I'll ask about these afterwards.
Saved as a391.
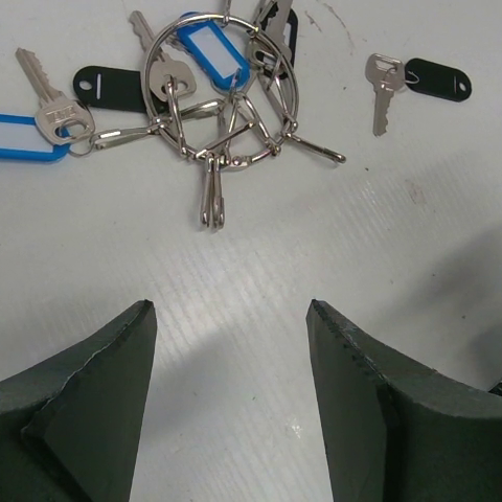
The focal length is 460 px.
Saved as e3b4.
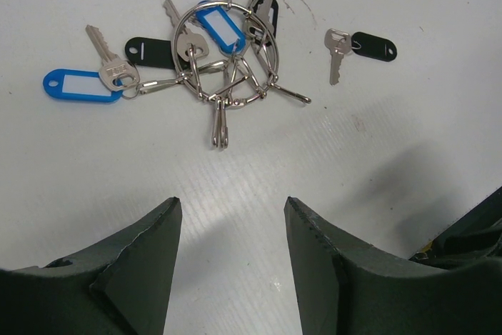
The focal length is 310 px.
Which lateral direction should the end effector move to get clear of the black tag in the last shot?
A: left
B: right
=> A
